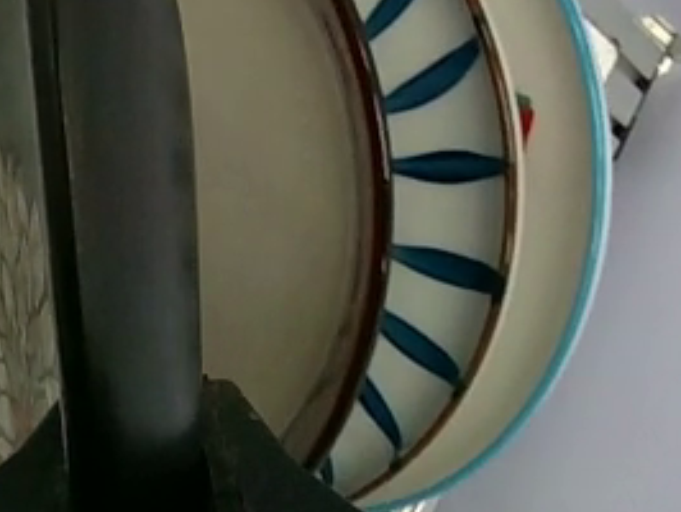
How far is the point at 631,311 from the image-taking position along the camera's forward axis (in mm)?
544

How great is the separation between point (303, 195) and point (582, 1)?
35.7 centimetres

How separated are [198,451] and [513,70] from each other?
0.148 m

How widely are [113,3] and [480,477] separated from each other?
47.7 cm

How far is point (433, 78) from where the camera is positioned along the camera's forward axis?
24.6cm

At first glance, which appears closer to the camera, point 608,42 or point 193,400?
point 193,400

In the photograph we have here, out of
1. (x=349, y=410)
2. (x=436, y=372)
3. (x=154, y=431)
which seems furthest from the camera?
(x=436, y=372)

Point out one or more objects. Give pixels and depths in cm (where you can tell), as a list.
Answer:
- red-rimmed cream plate (259, 101): 22.5 cm
- black floral square plate (14, 126)

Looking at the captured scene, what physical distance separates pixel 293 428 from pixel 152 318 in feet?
0.411

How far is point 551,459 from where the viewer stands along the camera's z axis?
1.739 ft

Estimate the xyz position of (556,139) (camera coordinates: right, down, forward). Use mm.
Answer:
(47, -26, 239)

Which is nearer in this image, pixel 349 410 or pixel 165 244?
pixel 165 244

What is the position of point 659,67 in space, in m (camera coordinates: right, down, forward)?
(0.168, -0.102, 0.581)

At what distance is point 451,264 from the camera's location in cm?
24.9

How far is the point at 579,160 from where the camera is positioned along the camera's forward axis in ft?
0.787

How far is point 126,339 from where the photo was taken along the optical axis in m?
0.107

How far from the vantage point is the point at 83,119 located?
4.09 inches

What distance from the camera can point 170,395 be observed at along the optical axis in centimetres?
11.2
